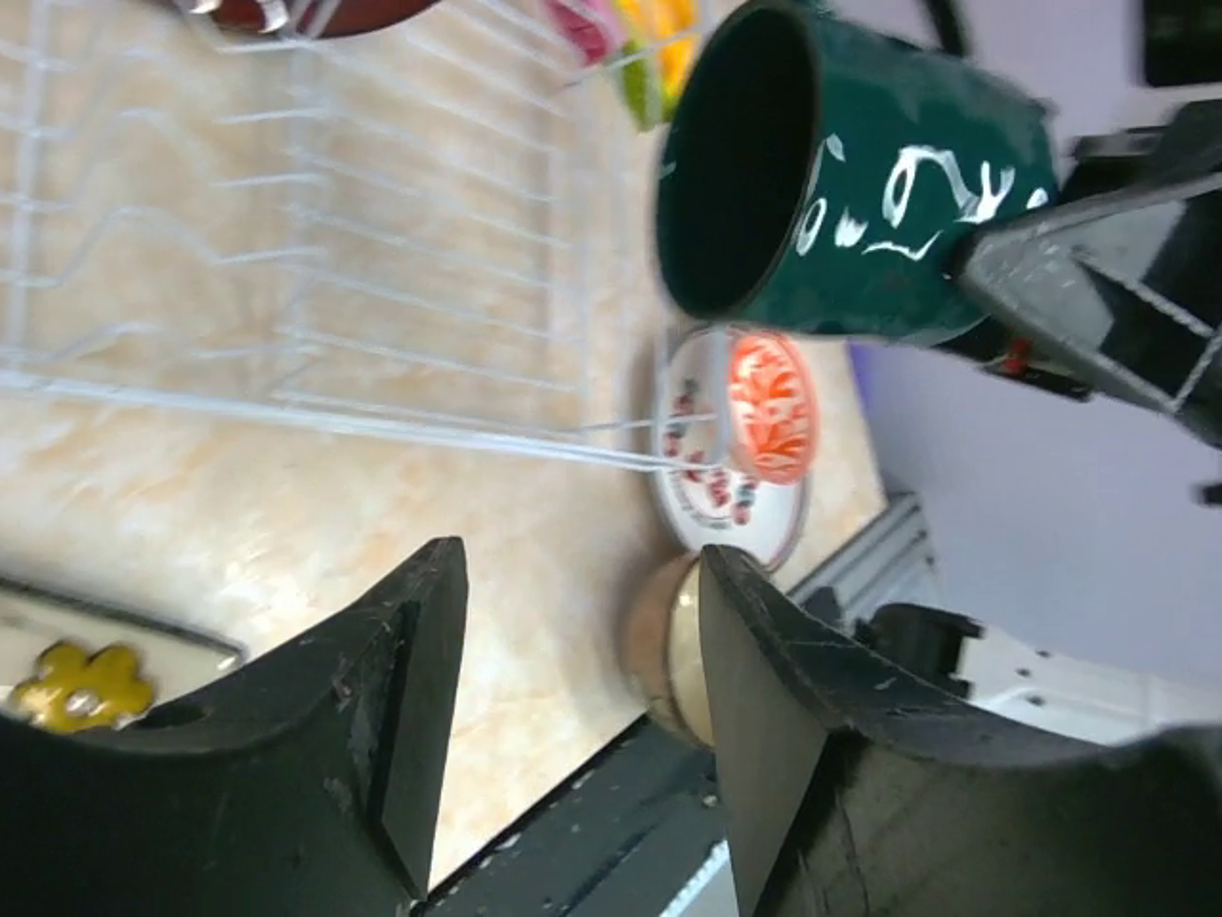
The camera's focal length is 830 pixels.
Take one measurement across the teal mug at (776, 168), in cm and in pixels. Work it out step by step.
True size: about 9.1 cm
Edges: (668, 128), (962, 238)
Apparent size = sqrt((962 - 668)^2 + (238 - 128)^2) = 314 px
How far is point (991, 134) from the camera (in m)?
0.216
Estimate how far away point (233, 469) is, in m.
0.384
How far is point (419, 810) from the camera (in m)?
0.108
